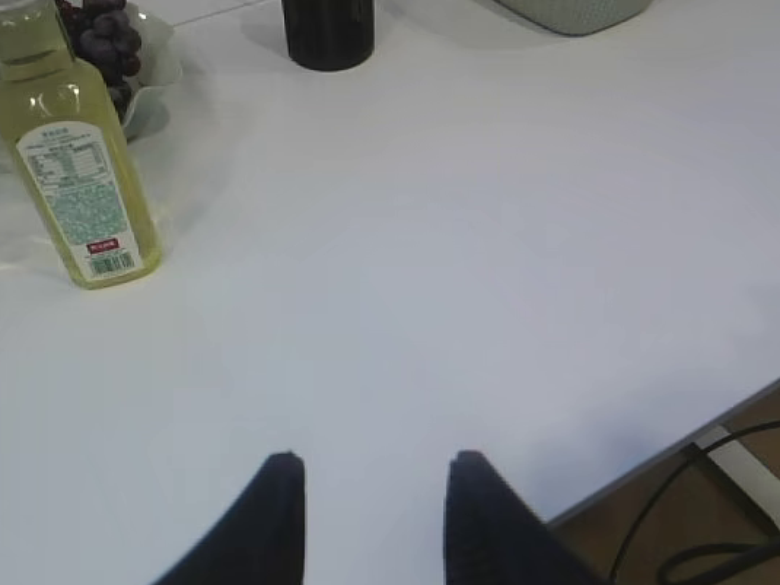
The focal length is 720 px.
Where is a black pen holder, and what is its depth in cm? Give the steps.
Location: (327, 22)
Edges: (285, 29), (373, 29)
Span in the image = 373 - 285 = 88 px
Actual span ≈ 7.8 cm
Depth = focal length × actual span / span in the image = 720 × 7.8 / 88 = 63.8 cm
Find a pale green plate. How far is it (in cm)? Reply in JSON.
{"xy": [164, 78], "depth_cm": 56.1}
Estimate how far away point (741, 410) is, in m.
0.42
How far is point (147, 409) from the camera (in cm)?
41.5
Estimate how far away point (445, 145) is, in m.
0.57
